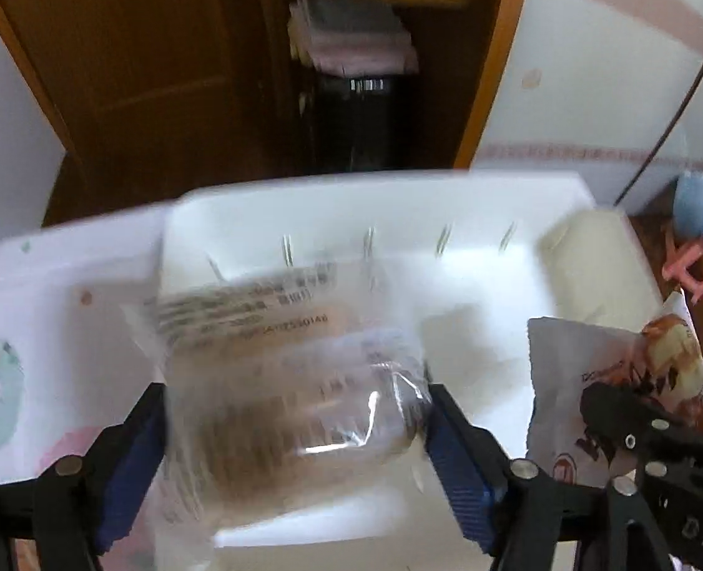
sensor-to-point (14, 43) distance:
27 inches.
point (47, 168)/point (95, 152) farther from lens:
Point (95, 152).
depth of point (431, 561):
7 inches.
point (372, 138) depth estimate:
39 inches.
